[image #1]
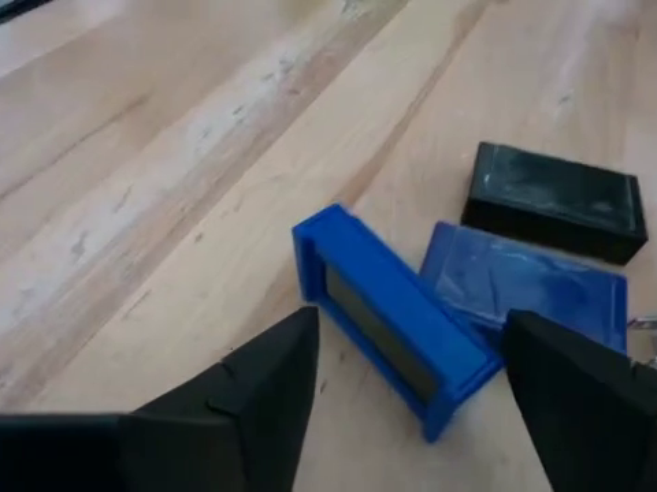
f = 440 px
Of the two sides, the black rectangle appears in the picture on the right.
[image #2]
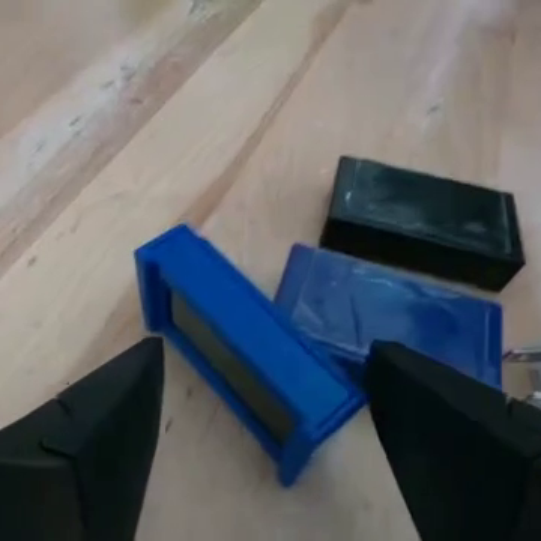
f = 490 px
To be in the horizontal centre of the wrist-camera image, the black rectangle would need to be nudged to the left.
